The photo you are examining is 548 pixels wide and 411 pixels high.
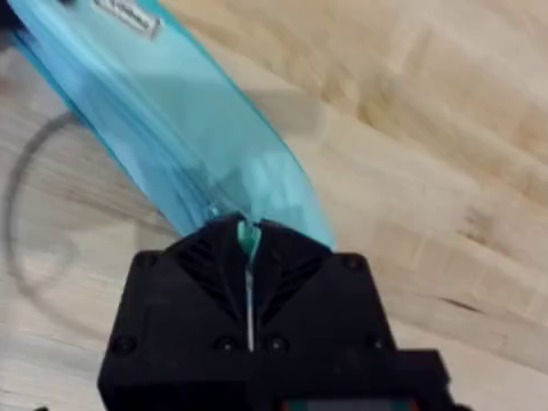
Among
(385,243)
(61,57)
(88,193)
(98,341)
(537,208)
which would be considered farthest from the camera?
(537,208)

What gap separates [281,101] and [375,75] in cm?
7.8

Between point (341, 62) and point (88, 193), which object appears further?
point (341, 62)

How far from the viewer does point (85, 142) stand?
0.260 metres

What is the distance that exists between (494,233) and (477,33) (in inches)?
6.83

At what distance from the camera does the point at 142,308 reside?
140 millimetres

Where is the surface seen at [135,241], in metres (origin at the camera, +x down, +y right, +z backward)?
(0.025, -0.096, -0.282)

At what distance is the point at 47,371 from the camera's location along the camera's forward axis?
278mm

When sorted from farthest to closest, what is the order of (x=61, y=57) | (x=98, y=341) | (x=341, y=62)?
(x=341, y=62) > (x=98, y=341) > (x=61, y=57)

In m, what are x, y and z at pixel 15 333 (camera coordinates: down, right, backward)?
(0.085, -0.171, -0.267)

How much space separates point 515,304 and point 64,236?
40.4 centimetres

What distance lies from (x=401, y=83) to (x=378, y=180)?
0.253 ft

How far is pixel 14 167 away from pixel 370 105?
0.252m

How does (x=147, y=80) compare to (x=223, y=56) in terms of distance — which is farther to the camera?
(x=223, y=56)

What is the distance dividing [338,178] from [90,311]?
8.03 inches

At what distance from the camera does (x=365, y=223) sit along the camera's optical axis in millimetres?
342

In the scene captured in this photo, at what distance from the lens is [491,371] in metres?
0.423

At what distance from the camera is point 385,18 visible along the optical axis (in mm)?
315

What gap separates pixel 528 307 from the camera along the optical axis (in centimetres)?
42.3

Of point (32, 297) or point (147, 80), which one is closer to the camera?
point (147, 80)

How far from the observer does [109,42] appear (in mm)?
198

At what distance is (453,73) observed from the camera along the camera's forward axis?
344mm

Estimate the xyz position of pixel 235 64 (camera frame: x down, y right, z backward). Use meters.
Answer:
(-0.097, -0.026, -0.284)
